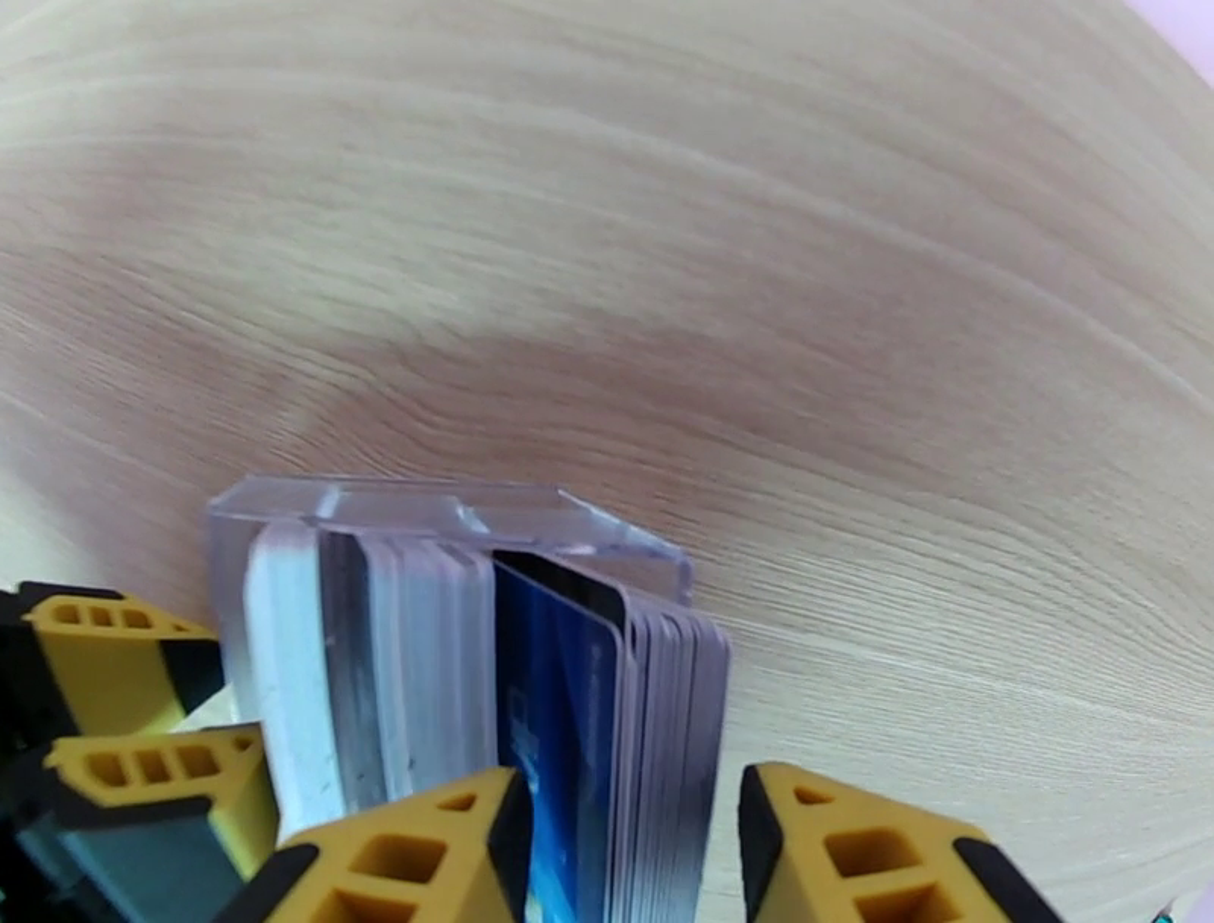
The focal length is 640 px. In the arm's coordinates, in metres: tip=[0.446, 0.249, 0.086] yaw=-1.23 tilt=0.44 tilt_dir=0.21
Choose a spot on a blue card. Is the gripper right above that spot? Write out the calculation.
Blue card: pixel (559, 652)
Where the gripper would land: (642, 795)
Offset right in the picture ≈ -0.012 m
Offset up in the picture ≈ 0.022 m
Picture right, in the arm's axes = (cos(yaw), sin(yaw)) = (cos(-1.23), sin(-1.23)) = (0.334, -0.942)
Picture up, in the arm's axes = (-sin(yaw), cos(yaw)) = (0.942, 0.334)
Move = offset right × picture right + offset up × picture up = -0.012 × (0.334, -0.942) + 0.022 × (0.942, 0.334) = (0.017, 0.019) m
Goal = tip + move = (0.446, 0.249) + (0.017, 0.019) = (0.463, 0.268) m
Distance to move = √(0.017² + 0.019²) = 0.025 m
Lined up (within 0.02 m)? 0.025 ≥ 0.02, so no
